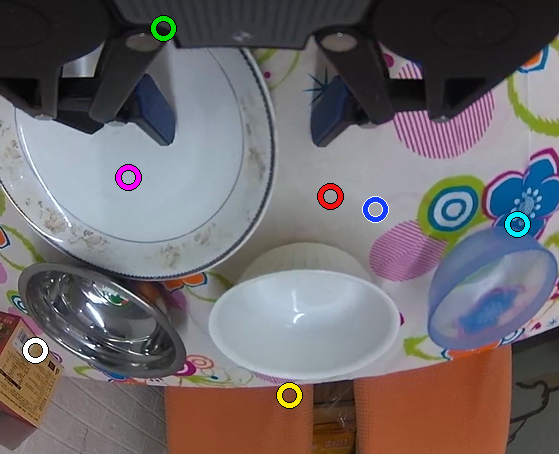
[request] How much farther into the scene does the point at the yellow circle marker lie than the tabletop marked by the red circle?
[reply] About 19.5 inches
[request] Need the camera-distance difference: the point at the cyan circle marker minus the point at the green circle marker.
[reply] About 5.3 inches
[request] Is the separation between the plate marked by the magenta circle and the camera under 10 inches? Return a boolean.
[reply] True
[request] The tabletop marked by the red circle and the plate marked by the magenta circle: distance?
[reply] About 4.7 inches
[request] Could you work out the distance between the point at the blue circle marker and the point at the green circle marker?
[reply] About 6.3 inches
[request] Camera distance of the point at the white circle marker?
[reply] About 12.7 inches
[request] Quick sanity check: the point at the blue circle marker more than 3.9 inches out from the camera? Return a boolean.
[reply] True
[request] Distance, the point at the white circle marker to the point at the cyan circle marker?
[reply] About 20.6 inches
